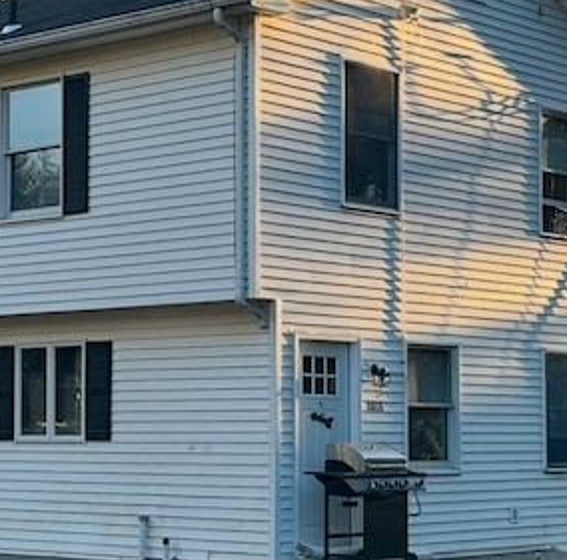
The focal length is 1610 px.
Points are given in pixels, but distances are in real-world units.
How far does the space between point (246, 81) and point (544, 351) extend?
5.38 m

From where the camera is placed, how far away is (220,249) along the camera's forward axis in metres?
14.6

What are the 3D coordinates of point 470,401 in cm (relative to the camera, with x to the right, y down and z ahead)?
(195, 127, 1698)

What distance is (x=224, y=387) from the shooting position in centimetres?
1506

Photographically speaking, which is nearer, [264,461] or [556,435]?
[264,461]

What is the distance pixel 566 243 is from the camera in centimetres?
1852

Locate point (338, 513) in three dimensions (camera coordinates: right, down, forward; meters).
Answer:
(0.52, 2.22, 15.34)

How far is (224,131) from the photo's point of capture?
1476 centimetres

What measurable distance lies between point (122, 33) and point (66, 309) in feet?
8.97

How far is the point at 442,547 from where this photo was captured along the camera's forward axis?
53.5ft

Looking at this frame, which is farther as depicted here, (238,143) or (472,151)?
(472,151)

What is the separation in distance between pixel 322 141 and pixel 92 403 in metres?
3.46

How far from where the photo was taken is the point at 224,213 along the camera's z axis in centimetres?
1469

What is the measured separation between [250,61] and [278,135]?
74 centimetres

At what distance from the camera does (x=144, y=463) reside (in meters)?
15.6

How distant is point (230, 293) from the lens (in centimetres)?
1452

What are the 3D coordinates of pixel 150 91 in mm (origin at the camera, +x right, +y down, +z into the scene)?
(-1266, -1796, 15337)

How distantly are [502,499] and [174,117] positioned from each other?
5500mm

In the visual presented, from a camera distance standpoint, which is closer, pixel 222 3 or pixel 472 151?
pixel 222 3

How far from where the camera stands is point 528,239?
1797 cm

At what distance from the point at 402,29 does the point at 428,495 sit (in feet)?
15.5
